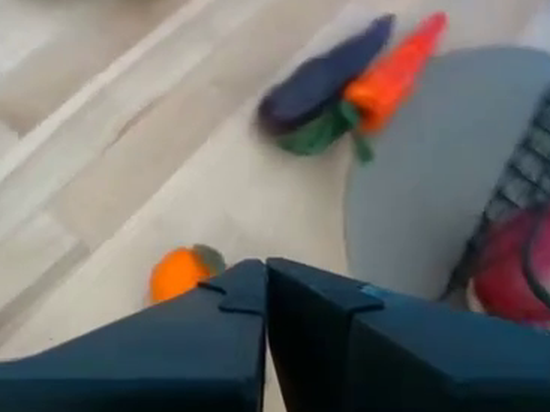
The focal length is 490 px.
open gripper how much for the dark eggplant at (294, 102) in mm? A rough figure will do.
32
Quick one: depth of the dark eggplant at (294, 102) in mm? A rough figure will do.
350
